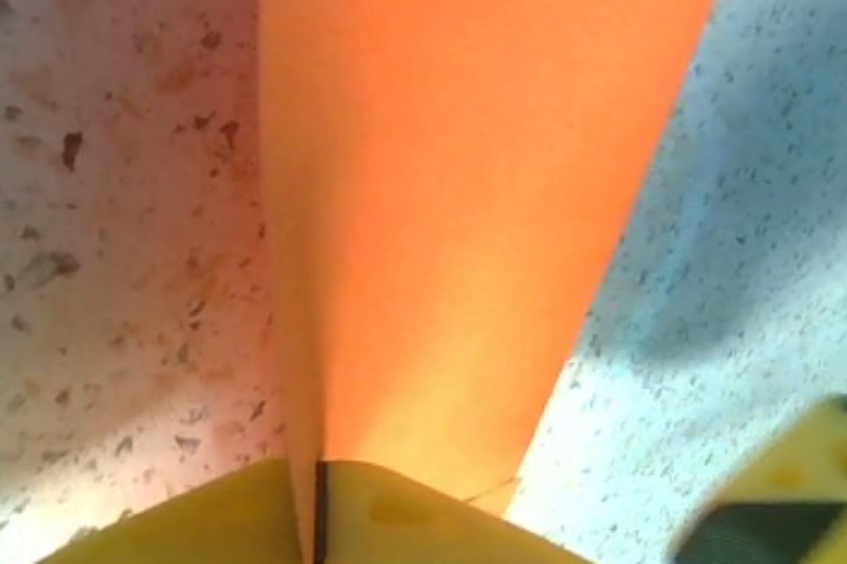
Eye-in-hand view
Q1. With depth held fixed, what translation aligns the gripper with the paper seen at (473, 25) (centimetres)? Leave out the unit. Count left and down as positive.
A1. [-1.9, -3.6]

Q2. how far forward along the gripper's pointing direction is the paper seen at (473, 25) relative to the finger tips
Measure in centimetres. Leave out the unit.
A2. 4.4

